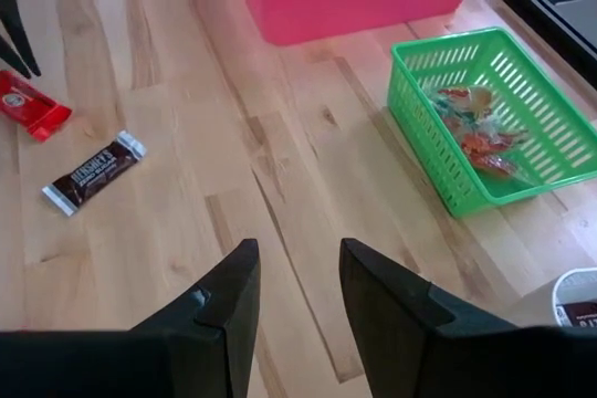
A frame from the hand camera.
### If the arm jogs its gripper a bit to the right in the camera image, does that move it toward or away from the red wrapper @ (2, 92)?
Away from.

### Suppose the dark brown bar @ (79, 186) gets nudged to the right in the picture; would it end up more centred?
Yes.

